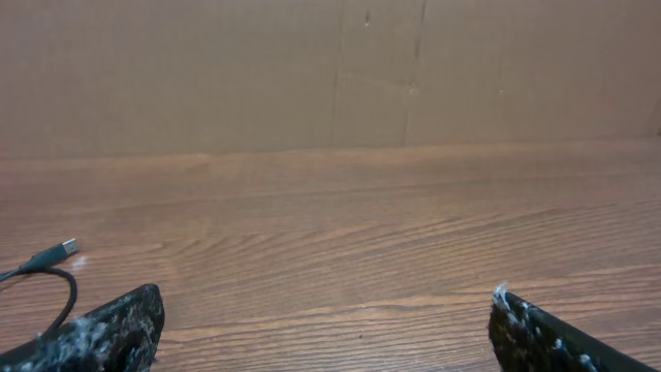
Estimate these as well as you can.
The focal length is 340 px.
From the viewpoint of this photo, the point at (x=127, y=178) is 50.5 cm away.
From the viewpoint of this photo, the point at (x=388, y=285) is 33.9 cm away.
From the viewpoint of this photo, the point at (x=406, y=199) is 48.7 cm away.
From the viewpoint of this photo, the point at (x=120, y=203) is 44.4 cm away.
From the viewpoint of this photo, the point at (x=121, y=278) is 32.8 cm away.
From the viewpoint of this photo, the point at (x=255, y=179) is 52.1 cm away.
